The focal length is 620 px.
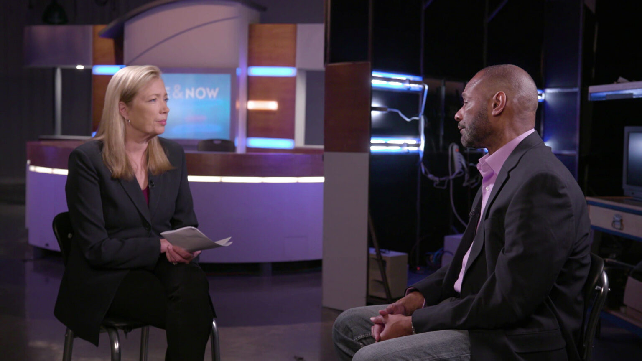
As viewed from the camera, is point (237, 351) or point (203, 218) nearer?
point (237, 351)

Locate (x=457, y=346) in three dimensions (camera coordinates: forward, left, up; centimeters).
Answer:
(167, -37, -45)

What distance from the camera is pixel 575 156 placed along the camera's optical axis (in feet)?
18.5

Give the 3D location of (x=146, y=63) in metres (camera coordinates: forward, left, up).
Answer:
(8.43, 2.38, 1.60)

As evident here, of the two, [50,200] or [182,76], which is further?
[182,76]

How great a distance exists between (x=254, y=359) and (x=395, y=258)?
1.49 meters

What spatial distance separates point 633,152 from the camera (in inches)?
159

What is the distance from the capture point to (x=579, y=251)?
1.64m

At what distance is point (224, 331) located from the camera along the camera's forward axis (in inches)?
156

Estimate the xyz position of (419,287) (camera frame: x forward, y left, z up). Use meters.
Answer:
(2.01, -0.32, -0.35)

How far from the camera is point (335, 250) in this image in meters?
4.47

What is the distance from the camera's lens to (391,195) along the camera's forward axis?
542 cm

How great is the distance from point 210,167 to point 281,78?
311 cm

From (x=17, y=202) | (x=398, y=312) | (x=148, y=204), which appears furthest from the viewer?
(x=17, y=202)

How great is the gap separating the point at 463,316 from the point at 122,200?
131 centimetres

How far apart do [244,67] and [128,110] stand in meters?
6.20

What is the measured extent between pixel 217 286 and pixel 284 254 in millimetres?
785

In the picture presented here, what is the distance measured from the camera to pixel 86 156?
7.39ft

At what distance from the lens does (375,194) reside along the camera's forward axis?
5270mm

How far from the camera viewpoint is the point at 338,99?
176 inches

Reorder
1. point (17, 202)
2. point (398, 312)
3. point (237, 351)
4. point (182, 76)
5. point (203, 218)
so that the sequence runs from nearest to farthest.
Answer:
point (398, 312) → point (237, 351) → point (203, 218) → point (182, 76) → point (17, 202)

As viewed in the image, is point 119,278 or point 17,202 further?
point 17,202

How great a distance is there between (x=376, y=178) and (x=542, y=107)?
2.02 meters
